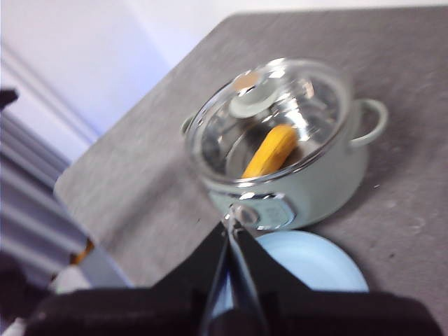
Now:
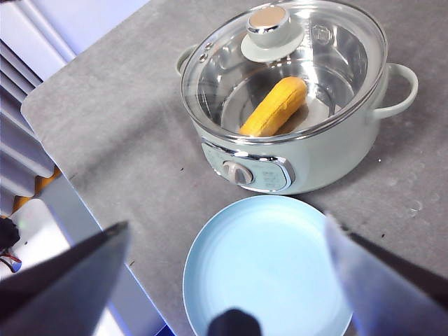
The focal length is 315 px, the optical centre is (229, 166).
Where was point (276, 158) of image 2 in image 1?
[276, 194]
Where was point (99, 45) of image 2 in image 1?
[118, 126]
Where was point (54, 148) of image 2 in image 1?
[84, 219]
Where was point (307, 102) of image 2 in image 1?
[300, 145]
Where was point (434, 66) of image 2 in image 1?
[411, 96]
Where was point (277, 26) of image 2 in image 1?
[257, 86]
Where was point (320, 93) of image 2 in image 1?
[310, 136]
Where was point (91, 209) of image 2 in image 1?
[120, 271]
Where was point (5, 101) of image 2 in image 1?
[38, 187]
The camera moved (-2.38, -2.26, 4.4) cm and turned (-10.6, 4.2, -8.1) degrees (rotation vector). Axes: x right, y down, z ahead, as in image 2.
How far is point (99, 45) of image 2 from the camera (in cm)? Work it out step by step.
In image 1: (118, 126)
Lens distortion: small
Without the rotation = (118, 126) rotated by (10.6, -4.2, 8.1) degrees = (97, 44)
Disparity in x = 97 − 99 = -2 px, too small to triangulate
Depth ≈ 77.5 cm
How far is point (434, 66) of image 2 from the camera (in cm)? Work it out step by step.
In image 1: (411, 96)
Lens distortion: small
Without the rotation = (411, 96) rotated by (10.6, -4.2, 8.1) degrees = (402, 62)
Disparity in x = 402 − 434 = -32 px
Pixels from centre = 402 − 229 = 173 px
Depth = (focal length × move right − pixels from centre × move ahead) ÷ disparity = (315 × (-2.38) − 173 × 4.4) ÷ (-32) = (-749.7 − 761.2) ÷ (-32) = -1510.9 ÷ (-32) = 47.2 cm
